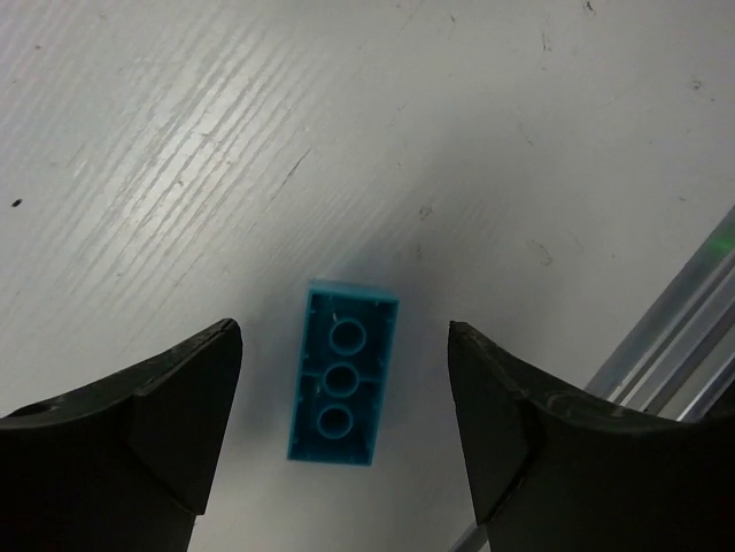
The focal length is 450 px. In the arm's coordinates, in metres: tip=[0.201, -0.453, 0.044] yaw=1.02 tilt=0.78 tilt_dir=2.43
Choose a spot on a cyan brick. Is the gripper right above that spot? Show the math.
Cyan brick: pixel (341, 373)
Going straight down, the gripper lands at: (340, 325)
Gap right in the picture ~ 0.000 m
Gap up in the picture ~ -0.017 m
Picture right, in the arm's axes = (cos(yaw), sin(yaw)) = (cos(1.02), sin(1.02)) = (0.523, 0.852)
Picture up, in the arm's axes = (-sin(yaw), cos(yaw)) = (-0.852, 0.523)
Move = gap right * picture right + gap up * picture up = 0.000 * (0.523, 0.852) + (-0.017) * (-0.852, 0.523) = (0.014, -0.009) m
Goal = tip + move = (0.201, -0.453) + (0.014, -0.009) = (0.215, -0.462) m
Length of the move = sqrt(0.014**2 + (-0.009)**2) = 0.017 m
Lined up (within 0.02 m)? 0.017 < 0.02, so yes
